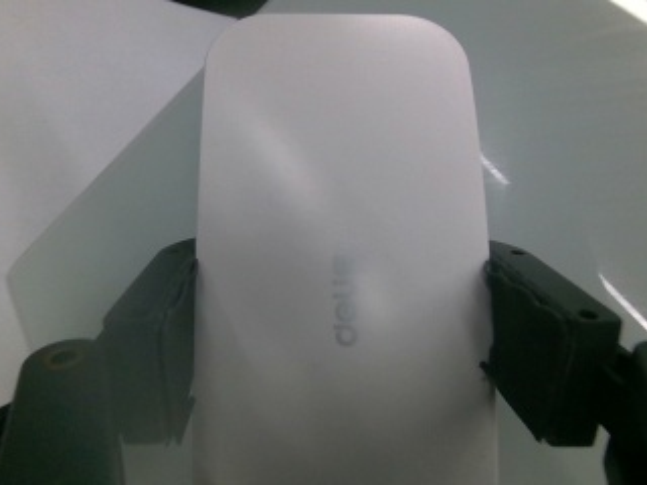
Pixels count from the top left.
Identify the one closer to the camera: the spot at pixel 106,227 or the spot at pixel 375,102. spot at pixel 375,102
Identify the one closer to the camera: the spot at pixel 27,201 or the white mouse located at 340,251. white mouse located at 340,251
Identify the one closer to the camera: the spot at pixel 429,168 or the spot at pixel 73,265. spot at pixel 429,168
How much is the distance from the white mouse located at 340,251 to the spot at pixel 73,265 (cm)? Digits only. 13.1
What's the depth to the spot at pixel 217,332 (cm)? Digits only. 8.4
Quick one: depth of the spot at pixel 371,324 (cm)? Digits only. 8.5
